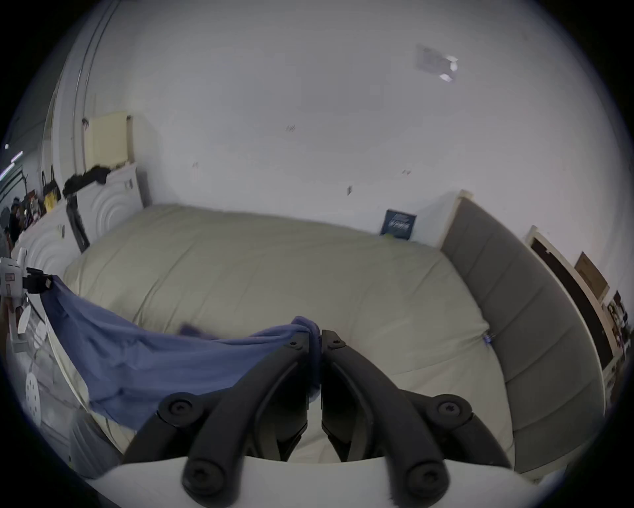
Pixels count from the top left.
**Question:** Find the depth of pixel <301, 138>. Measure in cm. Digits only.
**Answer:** 81.9

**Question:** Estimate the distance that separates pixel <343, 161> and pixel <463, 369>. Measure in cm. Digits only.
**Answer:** 96.4

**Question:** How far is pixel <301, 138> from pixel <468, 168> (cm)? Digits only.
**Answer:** 90.2

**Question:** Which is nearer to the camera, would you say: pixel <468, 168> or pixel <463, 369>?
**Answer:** pixel <463, 369>

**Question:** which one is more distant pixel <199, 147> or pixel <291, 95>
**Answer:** pixel <199, 147>

